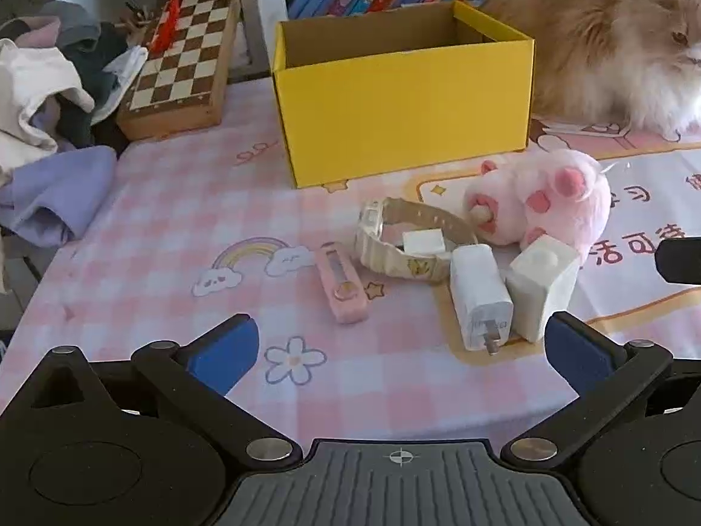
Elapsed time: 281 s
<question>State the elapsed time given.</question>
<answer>281 s</answer>
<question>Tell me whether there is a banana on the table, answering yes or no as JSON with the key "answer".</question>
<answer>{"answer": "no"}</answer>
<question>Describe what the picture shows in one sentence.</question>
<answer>A robot gripper faces a table with a pink checked cover, holding a yellow box, a pink plush toy, a white charger and other small items, with a fluffy cat, a checkered board and a pile of clothes nearby.</answer>
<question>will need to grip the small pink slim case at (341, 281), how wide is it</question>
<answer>roughly 1.0 inches</answer>
